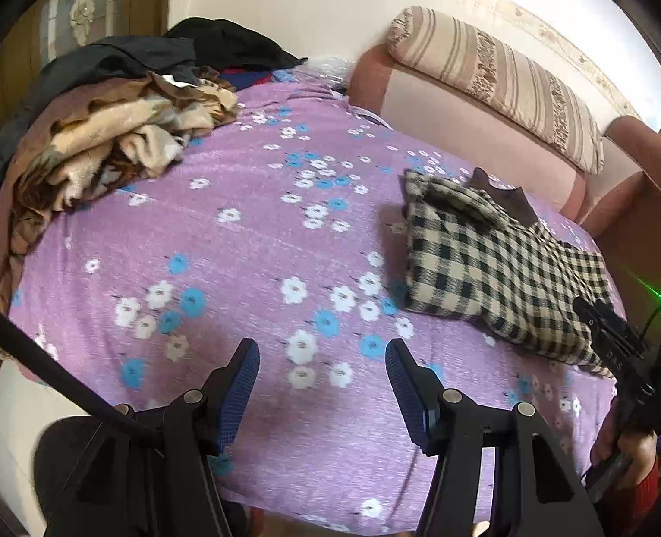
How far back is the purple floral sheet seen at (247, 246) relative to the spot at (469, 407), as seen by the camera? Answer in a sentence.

My estimate is 18 cm.

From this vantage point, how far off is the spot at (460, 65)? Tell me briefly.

Somewhere near 45 cm.

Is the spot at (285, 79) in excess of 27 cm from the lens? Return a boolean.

true

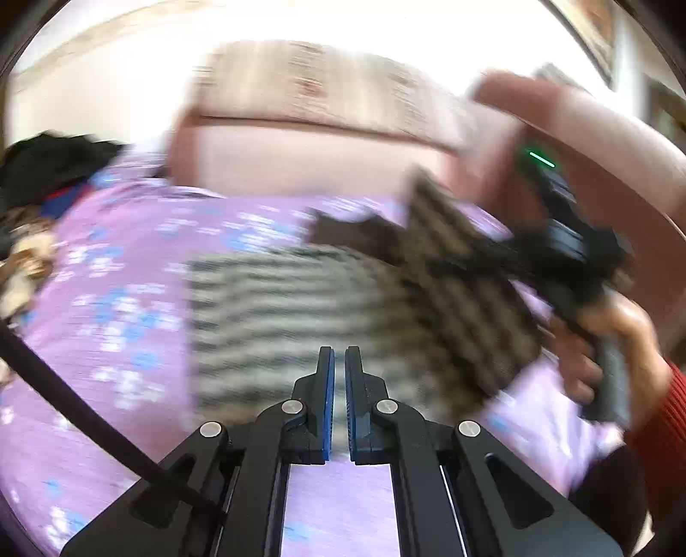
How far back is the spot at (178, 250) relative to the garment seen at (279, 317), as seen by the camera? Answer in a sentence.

My estimate is 7 cm.

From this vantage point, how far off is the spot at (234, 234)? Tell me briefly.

Somewhere near 40 cm.

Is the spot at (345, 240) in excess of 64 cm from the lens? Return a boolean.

false

